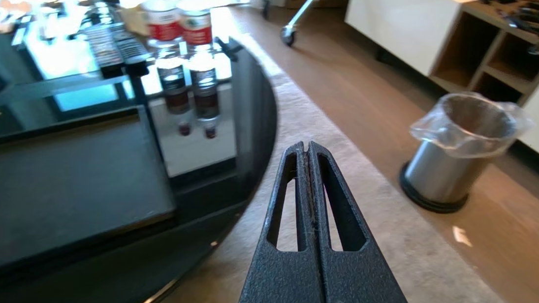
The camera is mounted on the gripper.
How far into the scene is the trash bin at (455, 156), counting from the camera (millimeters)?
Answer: approx. 772 mm
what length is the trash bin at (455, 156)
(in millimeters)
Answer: approx. 355 mm
